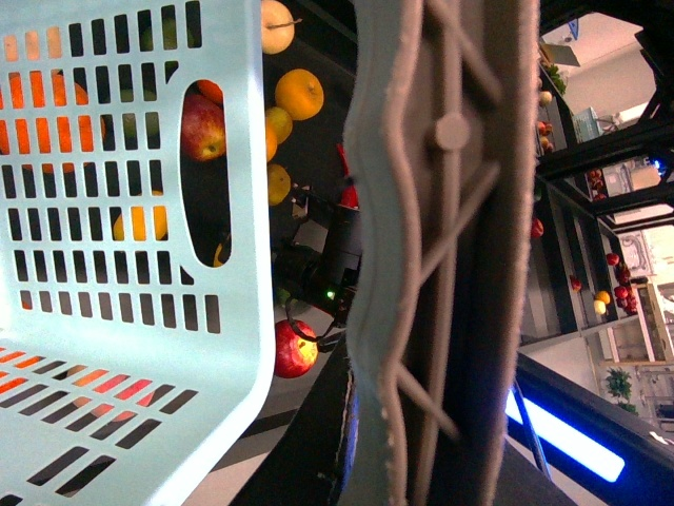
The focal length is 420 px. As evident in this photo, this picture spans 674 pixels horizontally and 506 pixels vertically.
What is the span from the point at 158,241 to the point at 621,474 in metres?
0.316

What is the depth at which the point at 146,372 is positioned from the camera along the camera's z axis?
0.797ft

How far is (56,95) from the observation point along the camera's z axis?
0.771 feet

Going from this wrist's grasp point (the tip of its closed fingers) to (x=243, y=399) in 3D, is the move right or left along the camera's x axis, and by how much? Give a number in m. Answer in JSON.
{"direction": "left", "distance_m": 0.057}

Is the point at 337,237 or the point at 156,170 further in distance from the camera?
the point at 337,237

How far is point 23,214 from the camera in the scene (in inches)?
10.19

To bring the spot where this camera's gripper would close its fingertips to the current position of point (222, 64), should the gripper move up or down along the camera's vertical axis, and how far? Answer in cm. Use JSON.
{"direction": "up", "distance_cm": 11.8}

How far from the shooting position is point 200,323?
0.776 ft

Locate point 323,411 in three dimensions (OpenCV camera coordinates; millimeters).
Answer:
(-2, 26, 72)

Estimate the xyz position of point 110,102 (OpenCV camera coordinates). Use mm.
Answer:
(-126, -86, 232)

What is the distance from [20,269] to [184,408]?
0.162 m

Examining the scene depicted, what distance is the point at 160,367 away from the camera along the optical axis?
0.241 metres

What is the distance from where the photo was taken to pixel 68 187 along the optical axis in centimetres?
25.3

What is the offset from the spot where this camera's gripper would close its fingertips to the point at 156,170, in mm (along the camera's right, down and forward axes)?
(-115, -73, 144)

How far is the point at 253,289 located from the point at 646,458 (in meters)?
0.256

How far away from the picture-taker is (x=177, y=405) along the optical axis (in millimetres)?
214

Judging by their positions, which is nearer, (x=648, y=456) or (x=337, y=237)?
(x=648, y=456)

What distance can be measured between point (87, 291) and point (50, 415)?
0.074m

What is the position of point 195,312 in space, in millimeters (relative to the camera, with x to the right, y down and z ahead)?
(-82, 31, 242)

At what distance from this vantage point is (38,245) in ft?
0.846

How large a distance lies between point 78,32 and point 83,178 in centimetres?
7.8

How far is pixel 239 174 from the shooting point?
0.794 feet

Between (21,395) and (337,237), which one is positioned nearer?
(21,395)

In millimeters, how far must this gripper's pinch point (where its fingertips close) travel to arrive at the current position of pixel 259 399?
144

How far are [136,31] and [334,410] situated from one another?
0.753 ft
